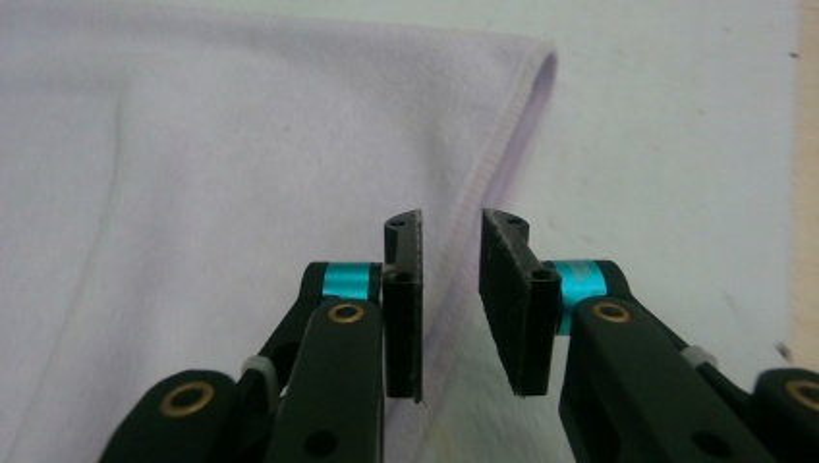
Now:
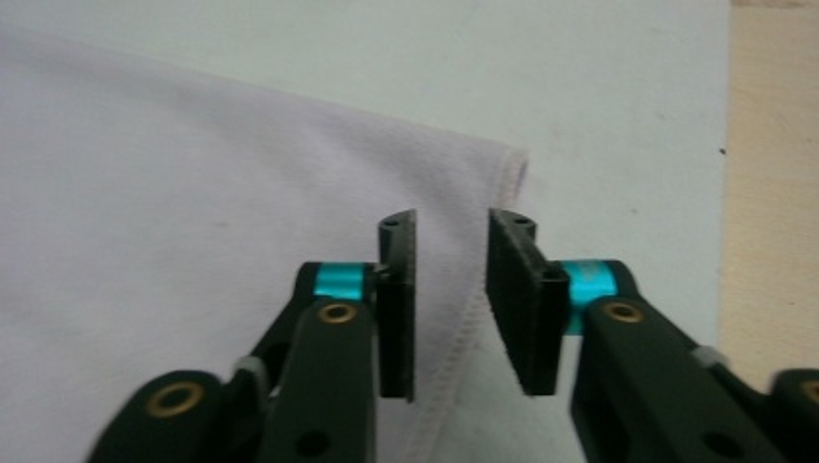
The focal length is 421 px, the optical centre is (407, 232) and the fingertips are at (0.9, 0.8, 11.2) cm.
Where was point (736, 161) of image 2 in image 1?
[808, 69]
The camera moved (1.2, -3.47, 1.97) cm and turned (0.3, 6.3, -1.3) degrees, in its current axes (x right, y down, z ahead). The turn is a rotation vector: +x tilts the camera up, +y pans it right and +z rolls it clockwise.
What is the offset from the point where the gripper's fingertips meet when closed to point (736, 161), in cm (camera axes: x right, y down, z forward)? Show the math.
Match in image 1: (808, 69)
Lens distortion: small
Without the rotation = (808, 69) rotated by (-0.3, -6.3, 1.3) degrees = (730, 94)
Parallax in y = 94 − 161 = -67 px
Pixels from centre = 94 − 232 = -138 px
Depth = (focal length × move down − pixels from centre × move ahead) / parallax = (421 × (-3.47) − (-138) × 1.97) / (-67) = (-1460.87 − (-271.86)) / (-67) = -1189.01 / (-67) = 17.7 cm
Right of the camera ≈ 14.0 cm
Down from the camera ≈ -3.1 cm
Offset = (right, down, depth) − fingertips = (14.0, -3.1, 17.7) − (0.9, 0.8, 11.2) = (13.1, -3.9, 6.5) cm
Between the fingers? no
